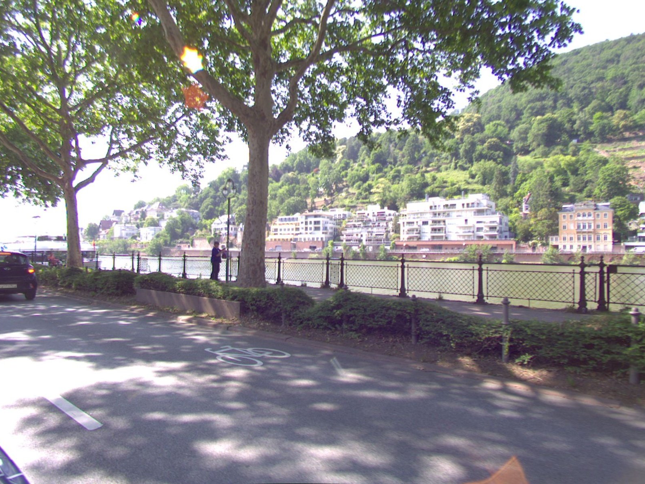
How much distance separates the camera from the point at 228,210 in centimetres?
1428

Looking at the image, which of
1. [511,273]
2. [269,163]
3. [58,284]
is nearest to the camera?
[511,273]

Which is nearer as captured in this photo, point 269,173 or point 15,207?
point 269,173

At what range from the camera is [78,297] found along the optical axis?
12682mm

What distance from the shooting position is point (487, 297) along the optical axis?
11.0 metres

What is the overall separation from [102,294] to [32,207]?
40.2m

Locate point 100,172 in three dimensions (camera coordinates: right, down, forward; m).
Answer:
(-12.59, -3.84, 22.17)

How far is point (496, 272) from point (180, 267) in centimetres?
1476

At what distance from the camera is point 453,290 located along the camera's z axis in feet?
37.7

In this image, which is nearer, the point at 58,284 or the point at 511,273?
the point at 511,273

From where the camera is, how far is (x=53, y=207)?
38.6m

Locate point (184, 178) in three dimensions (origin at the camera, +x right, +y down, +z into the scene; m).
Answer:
(-9.29, -4.11, 26.52)

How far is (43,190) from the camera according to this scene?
35596 mm

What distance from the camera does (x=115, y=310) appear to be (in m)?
10.2

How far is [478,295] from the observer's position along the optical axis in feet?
36.3

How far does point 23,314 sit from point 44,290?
103 inches

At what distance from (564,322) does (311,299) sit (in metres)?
5.05

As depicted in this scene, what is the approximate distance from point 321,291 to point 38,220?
82.4 feet

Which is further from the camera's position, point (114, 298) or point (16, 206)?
point (16, 206)

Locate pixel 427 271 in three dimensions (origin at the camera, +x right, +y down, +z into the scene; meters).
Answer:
(3.08, 0.84, 12.09)

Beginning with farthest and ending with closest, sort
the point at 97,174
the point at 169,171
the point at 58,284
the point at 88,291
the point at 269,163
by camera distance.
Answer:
the point at 169,171, the point at 97,174, the point at 58,284, the point at 88,291, the point at 269,163

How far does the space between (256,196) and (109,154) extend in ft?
54.3

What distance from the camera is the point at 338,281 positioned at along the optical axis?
13955mm
